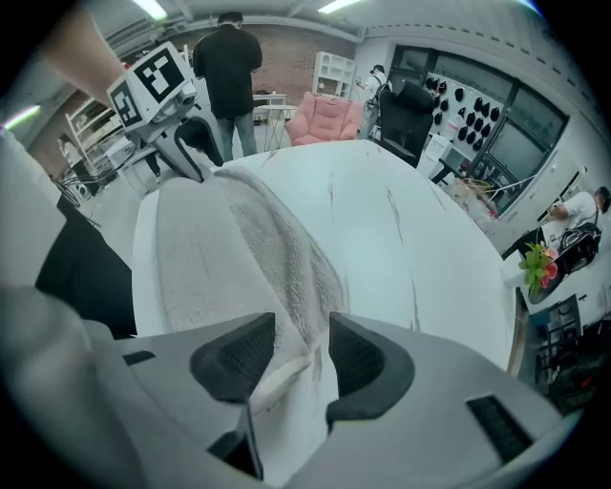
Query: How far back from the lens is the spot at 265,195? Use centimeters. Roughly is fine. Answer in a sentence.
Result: The camera sees the spot at 265,195 at a depth of 21 cm.
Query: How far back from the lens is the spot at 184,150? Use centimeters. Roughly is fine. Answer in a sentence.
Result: The camera sees the spot at 184,150 at a depth of 15 cm.
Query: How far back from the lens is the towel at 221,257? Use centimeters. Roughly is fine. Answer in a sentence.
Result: The camera sees the towel at 221,257 at a depth of 15 cm.
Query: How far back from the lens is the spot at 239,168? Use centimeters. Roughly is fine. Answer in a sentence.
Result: The camera sees the spot at 239,168 at a depth of 25 cm.
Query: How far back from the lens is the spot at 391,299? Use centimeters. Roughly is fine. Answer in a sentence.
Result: The camera sees the spot at 391,299 at a depth of 14 cm.
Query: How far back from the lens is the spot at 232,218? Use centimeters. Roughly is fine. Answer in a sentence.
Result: The camera sees the spot at 232,218 at a depth of 18 cm.
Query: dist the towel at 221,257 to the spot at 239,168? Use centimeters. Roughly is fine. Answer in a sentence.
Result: The spot at 239,168 lies at a distance from the towel at 221,257 of about 19 cm.
